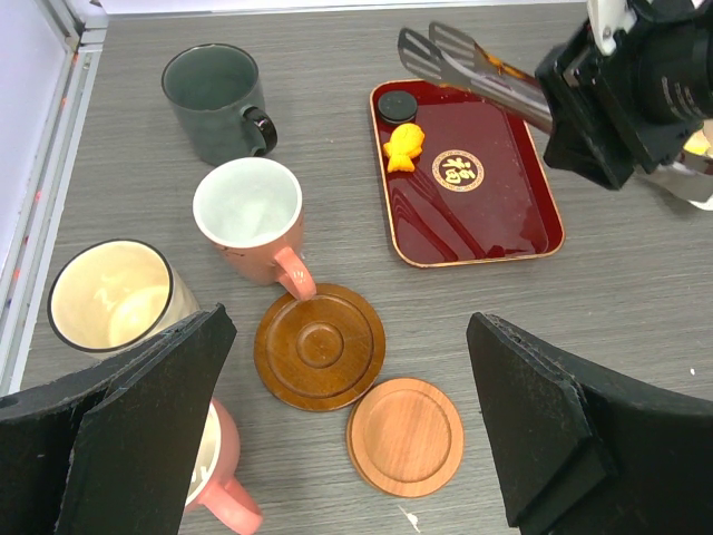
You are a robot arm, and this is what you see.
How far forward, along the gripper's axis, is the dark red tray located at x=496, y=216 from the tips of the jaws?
roughly 24.2cm

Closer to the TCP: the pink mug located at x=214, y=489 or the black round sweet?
the pink mug

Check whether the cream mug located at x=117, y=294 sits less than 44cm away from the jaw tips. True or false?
true

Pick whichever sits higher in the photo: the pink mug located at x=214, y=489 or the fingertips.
the fingertips

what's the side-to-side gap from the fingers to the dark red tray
14.6cm right

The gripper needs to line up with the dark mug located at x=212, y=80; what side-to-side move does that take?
14.2cm left

